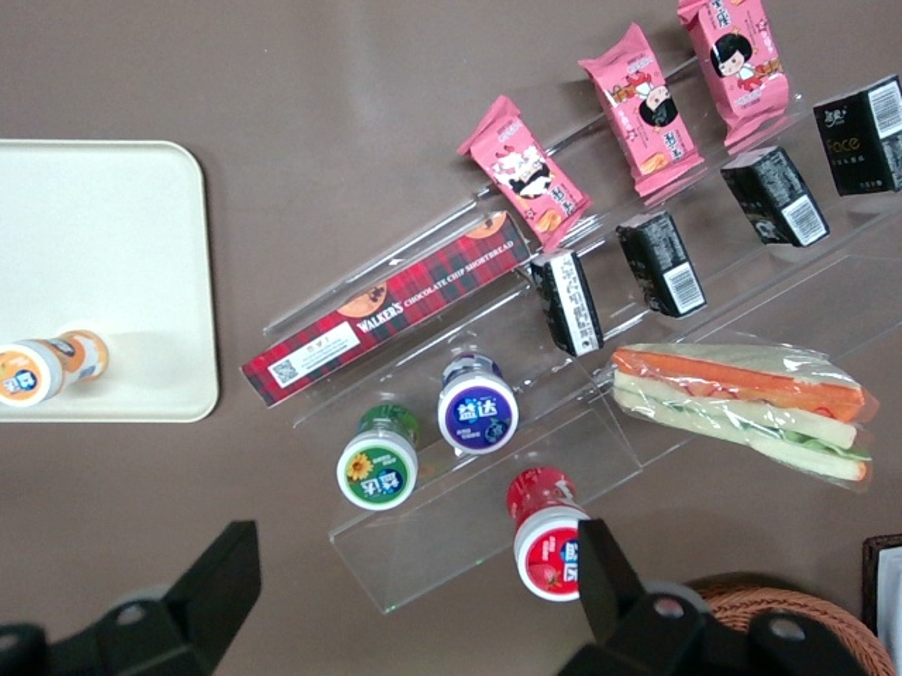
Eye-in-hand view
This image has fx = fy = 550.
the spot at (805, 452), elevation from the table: 24 cm
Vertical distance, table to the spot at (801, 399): 23 cm
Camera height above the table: 52 cm
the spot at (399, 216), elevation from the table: 0 cm
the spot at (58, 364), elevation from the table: 7 cm
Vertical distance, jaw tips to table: 38 cm
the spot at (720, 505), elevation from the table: 0 cm
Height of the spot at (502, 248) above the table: 11 cm
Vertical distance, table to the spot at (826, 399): 24 cm
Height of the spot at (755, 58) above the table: 7 cm
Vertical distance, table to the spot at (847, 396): 25 cm
